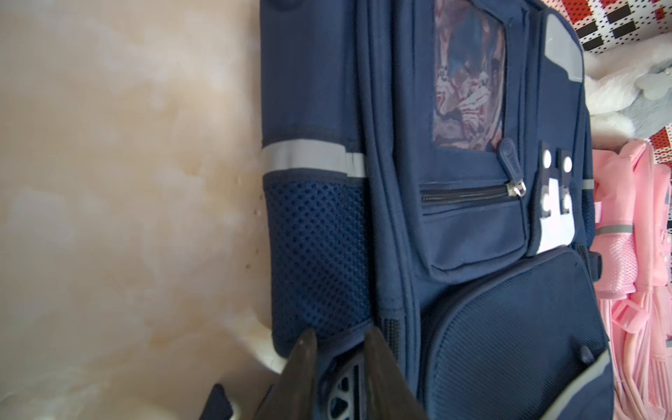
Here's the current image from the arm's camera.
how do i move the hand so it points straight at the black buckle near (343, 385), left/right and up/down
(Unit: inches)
Right by 0.1 in and down by 0.5 in.
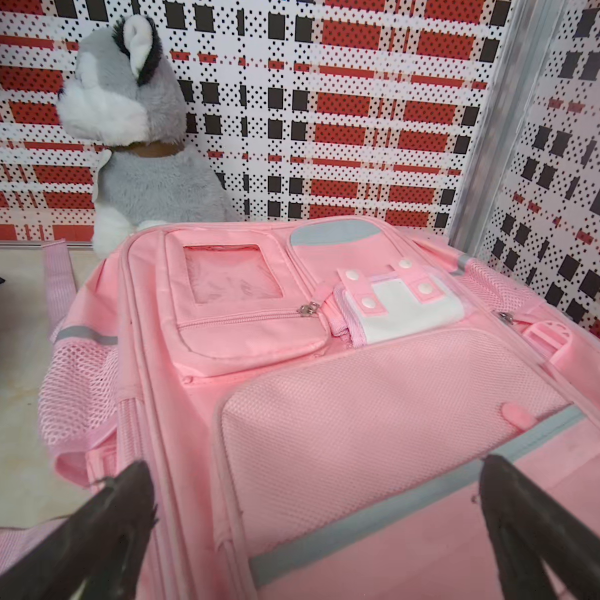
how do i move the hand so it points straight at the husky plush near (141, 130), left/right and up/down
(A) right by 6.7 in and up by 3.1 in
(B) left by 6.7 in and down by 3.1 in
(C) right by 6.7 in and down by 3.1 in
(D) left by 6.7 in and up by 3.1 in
D
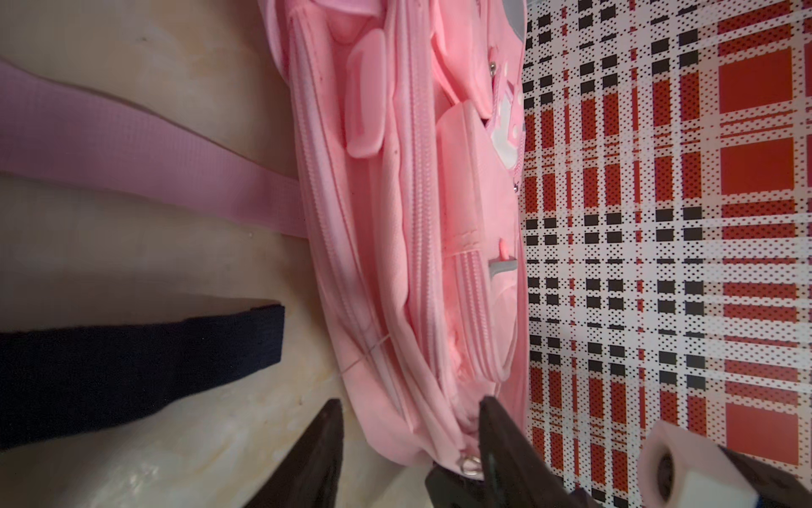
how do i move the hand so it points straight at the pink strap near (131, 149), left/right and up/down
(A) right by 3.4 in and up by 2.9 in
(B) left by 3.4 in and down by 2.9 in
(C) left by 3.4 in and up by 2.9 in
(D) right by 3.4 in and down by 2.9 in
C
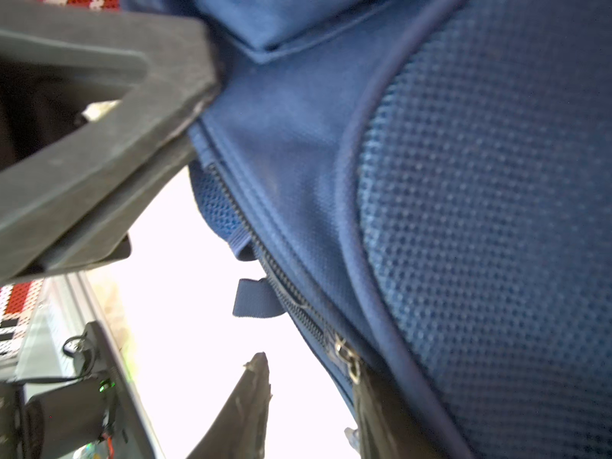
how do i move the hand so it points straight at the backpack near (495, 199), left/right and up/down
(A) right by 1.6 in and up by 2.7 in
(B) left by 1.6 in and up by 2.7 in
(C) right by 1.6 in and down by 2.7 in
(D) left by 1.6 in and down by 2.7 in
A
